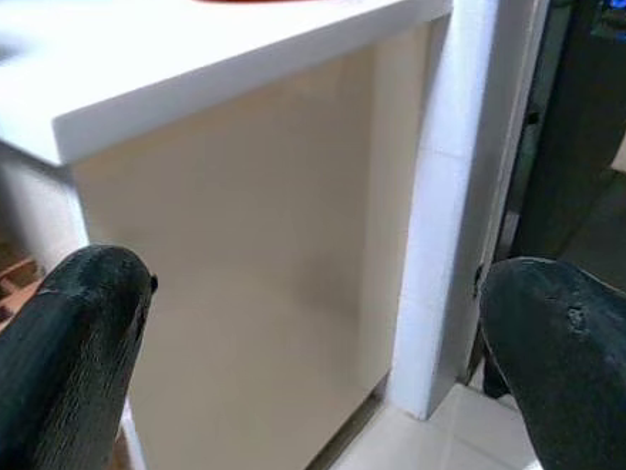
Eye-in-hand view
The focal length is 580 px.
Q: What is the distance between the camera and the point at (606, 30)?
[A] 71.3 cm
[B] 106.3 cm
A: A
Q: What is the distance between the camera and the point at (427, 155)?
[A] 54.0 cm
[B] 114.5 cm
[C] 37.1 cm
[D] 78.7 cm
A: D
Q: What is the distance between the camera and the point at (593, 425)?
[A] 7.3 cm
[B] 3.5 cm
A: A
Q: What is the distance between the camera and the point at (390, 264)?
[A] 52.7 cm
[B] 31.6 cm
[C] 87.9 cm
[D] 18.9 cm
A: C
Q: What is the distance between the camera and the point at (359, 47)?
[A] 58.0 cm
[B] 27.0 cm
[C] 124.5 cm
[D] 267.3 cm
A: A
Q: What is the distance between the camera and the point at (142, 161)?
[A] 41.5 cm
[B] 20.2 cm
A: A
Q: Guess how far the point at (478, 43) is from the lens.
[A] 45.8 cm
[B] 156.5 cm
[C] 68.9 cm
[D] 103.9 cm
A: C
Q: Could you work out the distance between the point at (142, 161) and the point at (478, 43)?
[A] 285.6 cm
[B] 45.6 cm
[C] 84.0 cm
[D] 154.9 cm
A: B
